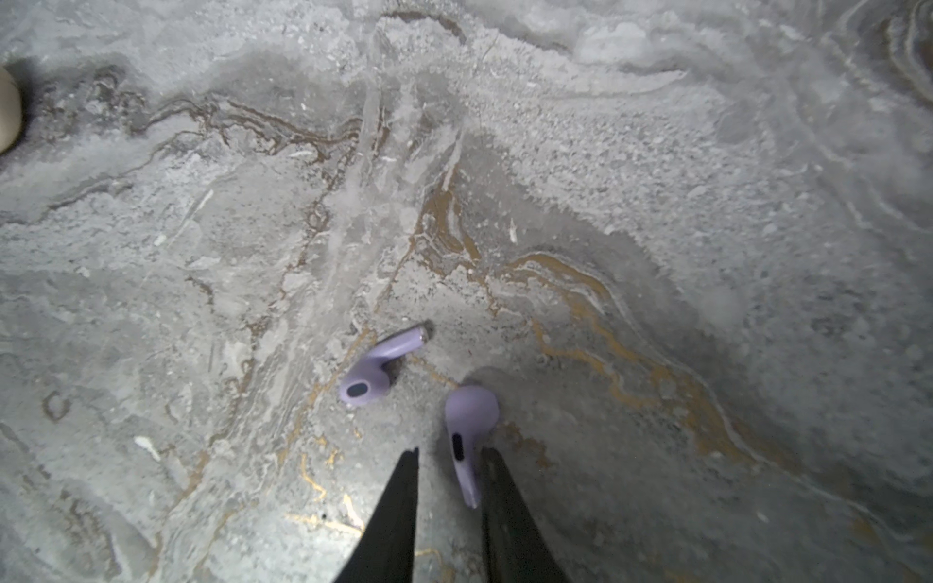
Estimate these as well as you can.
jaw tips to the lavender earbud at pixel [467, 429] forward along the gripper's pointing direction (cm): 1
